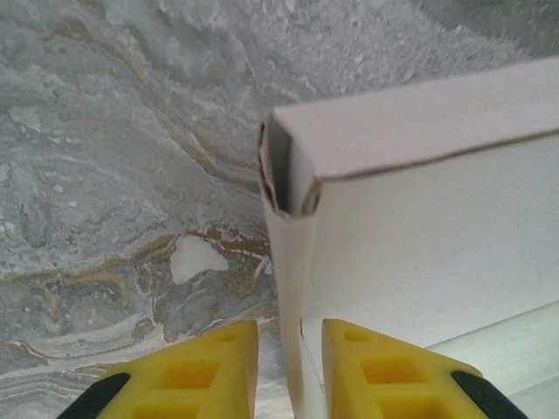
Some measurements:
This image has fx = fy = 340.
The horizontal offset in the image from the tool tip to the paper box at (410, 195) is 0.048 metres right.
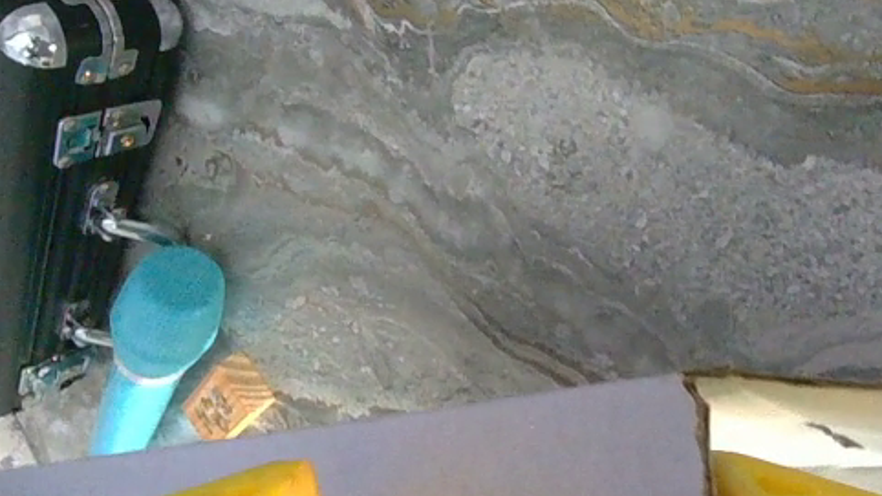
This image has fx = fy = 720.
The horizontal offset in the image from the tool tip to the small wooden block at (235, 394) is 0.122 metres left.
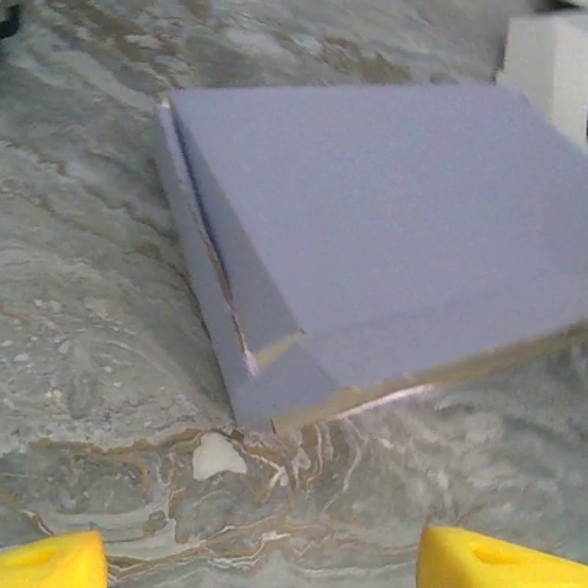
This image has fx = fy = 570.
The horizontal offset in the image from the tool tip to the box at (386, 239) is 0.045 metres right.
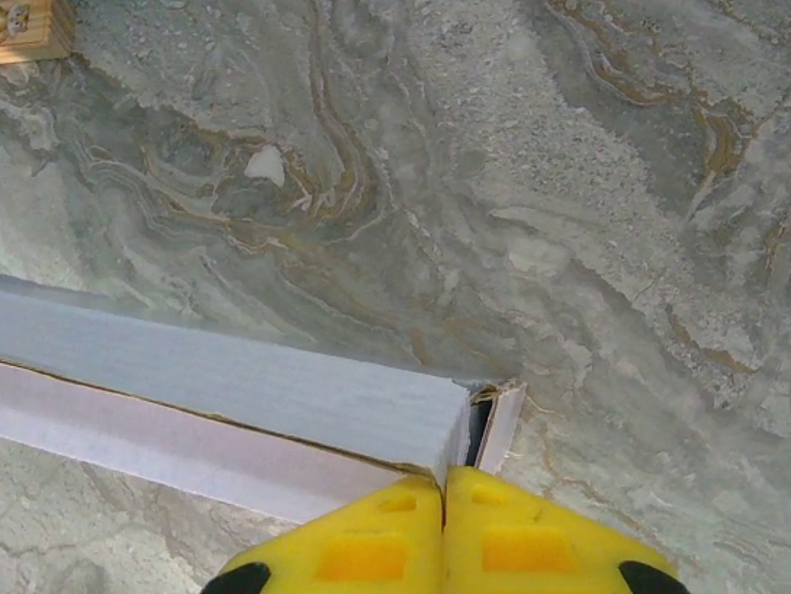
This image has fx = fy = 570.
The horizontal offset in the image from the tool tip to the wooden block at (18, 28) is 0.216 metres left.
